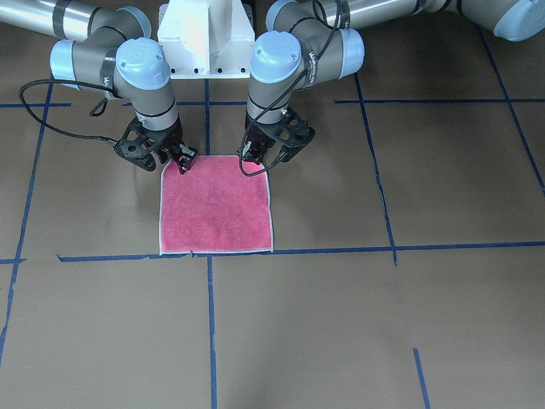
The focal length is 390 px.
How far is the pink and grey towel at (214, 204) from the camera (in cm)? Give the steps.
Physical size ≈ 24.8 cm
Edges: (159, 206), (270, 201)
Apparent size = sqrt((270 - 159)^2 + (206 - 201)^2) = 111 px
Distance from the camera = focal length * physical size / apparent size = 390 * 24.8 / 111 = 87.1 cm
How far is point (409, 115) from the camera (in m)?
1.010
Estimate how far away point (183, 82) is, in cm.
101.8
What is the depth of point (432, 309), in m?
0.808
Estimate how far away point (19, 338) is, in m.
0.750
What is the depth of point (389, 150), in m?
0.966
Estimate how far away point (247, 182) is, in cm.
90.6
